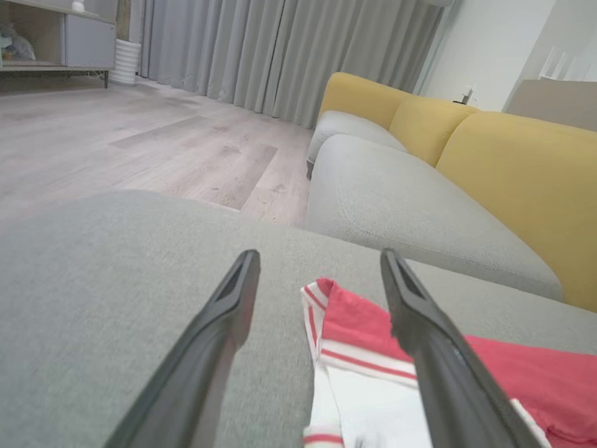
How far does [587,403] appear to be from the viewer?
21.2 centimetres

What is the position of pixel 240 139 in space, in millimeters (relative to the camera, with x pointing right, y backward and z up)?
(-425, -2295, 624)

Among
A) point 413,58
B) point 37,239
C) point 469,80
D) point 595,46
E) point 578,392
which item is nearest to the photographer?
point 578,392

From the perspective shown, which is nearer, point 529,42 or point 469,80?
point 529,42

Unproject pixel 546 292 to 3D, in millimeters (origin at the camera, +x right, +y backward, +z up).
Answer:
(542, -611, -148)

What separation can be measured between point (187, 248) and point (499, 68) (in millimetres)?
2217

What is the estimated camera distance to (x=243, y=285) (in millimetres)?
86

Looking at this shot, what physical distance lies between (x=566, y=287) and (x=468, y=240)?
290 mm

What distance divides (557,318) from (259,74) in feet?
11.873

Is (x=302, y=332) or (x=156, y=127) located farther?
(x=156, y=127)

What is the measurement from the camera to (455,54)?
2503 millimetres

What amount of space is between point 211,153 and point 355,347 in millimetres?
1768

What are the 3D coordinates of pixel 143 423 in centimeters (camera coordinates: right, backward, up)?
(-2.7, -5.1, -3.4)

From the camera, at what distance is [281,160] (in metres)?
2.089

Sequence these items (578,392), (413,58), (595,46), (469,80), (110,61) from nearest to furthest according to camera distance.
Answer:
(578,392) → (595,46) → (469,80) → (110,61) → (413,58)

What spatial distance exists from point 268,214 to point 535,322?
3.456 feet

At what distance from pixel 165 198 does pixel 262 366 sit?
0.298 meters

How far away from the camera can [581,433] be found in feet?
0.633

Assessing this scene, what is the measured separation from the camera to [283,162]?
2.052 meters

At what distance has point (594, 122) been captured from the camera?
3.418 feet

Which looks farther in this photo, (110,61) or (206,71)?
(206,71)

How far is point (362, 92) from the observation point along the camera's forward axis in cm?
274.6

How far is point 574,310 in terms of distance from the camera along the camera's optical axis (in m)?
0.420
